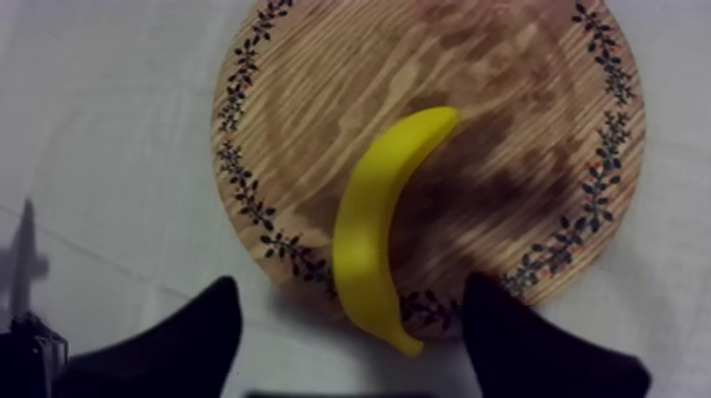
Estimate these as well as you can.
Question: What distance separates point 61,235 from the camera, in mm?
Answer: 350 millimeters.

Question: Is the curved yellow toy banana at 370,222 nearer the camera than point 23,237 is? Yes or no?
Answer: Yes.

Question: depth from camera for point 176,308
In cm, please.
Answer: 29.9 centimeters.

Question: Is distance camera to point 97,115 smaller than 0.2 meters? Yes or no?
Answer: No.

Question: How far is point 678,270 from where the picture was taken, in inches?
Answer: 8.2 inches.

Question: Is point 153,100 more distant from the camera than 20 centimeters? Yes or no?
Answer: Yes.

